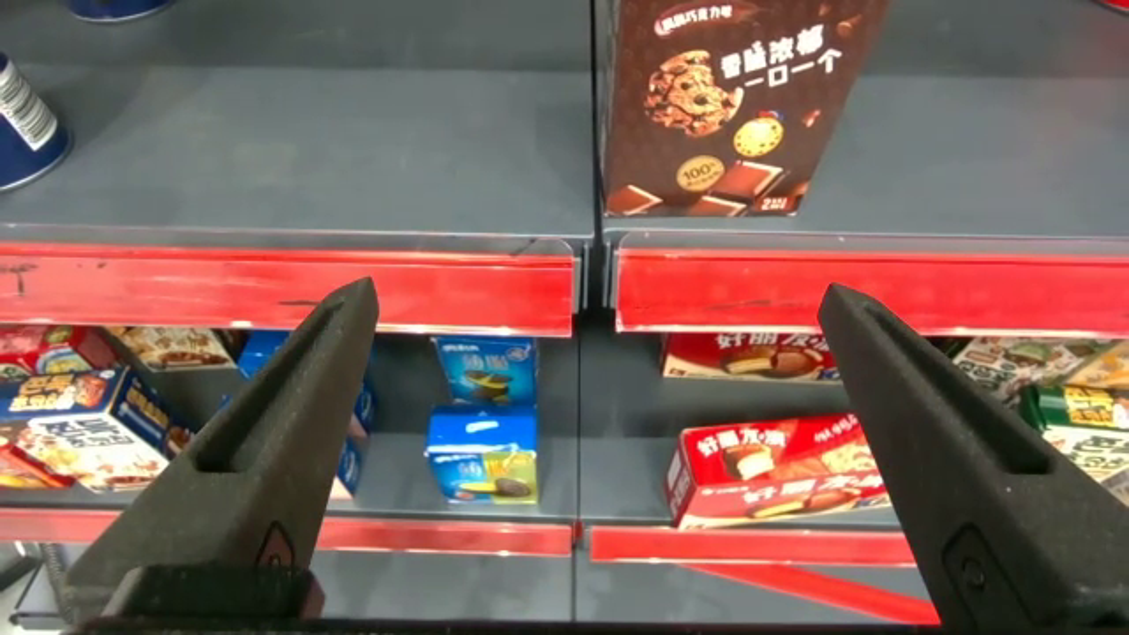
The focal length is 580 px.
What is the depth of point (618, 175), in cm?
24.2
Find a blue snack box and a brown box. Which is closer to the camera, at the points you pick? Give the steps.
Blue snack box: pixel (480, 452), depth ≈ 49.5 cm
Brown box: pixel (731, 73), depth ≈ 20.3 cm
Depths: 20.3 < 49.5
Closer: brown box
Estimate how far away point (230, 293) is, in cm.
27.0
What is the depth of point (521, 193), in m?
0.277
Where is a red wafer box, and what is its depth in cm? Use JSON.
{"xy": [762, 470], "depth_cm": 49.3}
